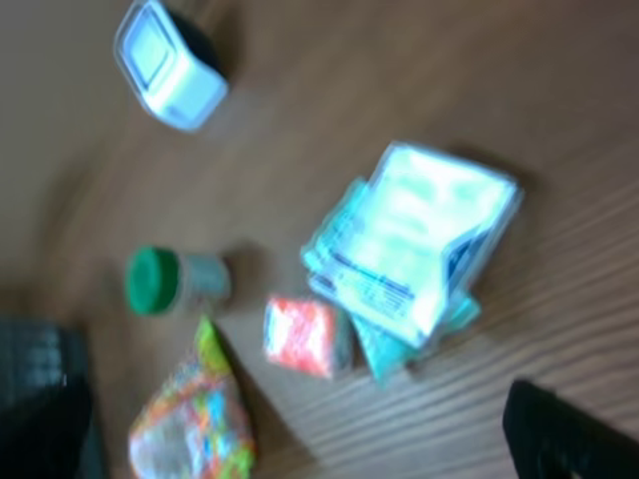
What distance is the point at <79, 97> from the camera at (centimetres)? I'd estimate 64.0 centimetres.
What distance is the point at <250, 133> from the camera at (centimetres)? I'd estimate 45.9 centimetres.
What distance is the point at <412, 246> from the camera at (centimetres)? I'd estimate 25.1 centimetres.
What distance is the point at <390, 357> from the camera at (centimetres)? I'd estimate 26.9 centimetres.
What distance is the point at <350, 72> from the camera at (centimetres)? I'd estimate 37.4 centimetres.
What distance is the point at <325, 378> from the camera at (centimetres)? I'd estimate 33.8 centimetres.
